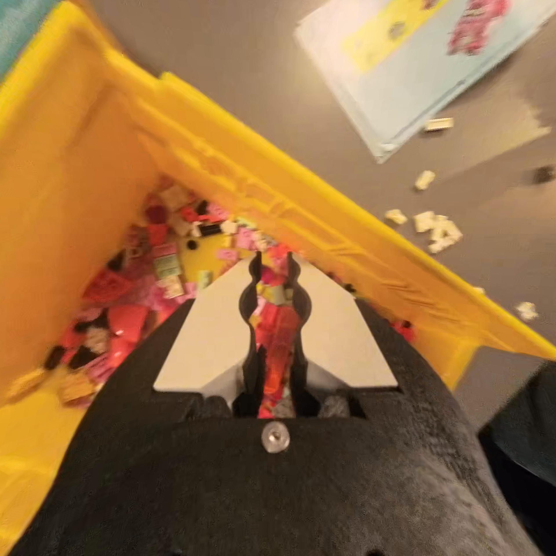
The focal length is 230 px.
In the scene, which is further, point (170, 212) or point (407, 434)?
point (170, 212)

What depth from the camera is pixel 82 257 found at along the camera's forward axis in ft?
0.47

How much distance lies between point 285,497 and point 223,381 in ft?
0.10

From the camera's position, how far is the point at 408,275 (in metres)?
0.13

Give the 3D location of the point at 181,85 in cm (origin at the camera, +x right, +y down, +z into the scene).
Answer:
(-3.4, -6.8, 8.3)

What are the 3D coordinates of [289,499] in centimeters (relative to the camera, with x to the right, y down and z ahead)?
(0.2, 4.0, 4.2)

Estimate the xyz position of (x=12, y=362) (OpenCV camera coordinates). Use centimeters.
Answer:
(-15.5, 5.0, 13.6)

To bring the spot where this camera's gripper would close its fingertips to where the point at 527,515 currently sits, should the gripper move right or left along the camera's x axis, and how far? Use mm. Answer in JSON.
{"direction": "right", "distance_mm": 377}

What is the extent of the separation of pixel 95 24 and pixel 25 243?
115mm

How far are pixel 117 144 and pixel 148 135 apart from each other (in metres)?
0.02

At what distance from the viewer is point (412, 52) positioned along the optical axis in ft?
0.67

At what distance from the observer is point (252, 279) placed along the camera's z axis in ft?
0.35

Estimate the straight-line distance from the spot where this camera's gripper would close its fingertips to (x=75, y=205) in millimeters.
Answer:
110

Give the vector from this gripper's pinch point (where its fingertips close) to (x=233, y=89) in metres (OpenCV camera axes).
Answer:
(-0.034, -0.131, 0.029)

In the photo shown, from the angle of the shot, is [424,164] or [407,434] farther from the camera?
[424,164]

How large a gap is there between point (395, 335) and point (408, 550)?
52 mm

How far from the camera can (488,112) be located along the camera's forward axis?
0.739 feet

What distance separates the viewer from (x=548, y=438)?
282 millimetres

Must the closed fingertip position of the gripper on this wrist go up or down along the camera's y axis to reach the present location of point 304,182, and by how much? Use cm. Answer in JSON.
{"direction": "up", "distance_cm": 2.5}

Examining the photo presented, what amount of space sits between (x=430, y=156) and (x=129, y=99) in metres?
0.24

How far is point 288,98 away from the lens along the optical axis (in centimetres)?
19.0

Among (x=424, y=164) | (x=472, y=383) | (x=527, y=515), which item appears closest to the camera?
(x=424, y=164)

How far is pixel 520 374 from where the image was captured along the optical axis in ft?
0.87

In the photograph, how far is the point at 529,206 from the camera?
245 millimetres

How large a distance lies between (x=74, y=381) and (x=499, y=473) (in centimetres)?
57.6

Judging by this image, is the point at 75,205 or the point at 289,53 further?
the point at 289,53

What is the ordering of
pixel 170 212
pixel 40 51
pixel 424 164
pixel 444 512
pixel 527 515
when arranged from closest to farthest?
pixel 444 512 < pixel 40 51 < pixel 170 212 < pixel 424 164 < pixel 527 515
